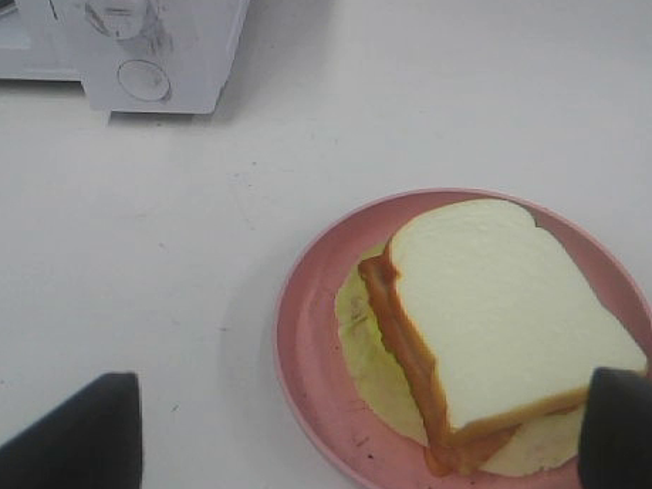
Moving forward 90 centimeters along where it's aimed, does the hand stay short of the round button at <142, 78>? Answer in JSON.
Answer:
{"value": false}
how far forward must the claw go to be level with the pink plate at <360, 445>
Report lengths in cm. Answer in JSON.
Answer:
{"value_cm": 20.5}
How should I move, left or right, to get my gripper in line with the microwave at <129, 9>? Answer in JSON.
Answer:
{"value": "left"}
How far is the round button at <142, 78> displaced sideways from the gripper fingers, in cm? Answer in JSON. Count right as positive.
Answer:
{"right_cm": -14.7}
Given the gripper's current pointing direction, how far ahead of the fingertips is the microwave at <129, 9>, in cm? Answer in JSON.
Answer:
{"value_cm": 37.1}
